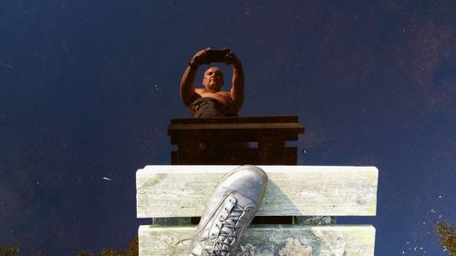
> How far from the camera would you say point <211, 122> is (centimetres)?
119.8 centimeters
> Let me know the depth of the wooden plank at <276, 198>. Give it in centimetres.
108.0 centimeters
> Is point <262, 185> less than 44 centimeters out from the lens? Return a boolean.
False
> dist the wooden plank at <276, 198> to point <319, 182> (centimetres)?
10.6 centimeters
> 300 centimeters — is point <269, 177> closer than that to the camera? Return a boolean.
True
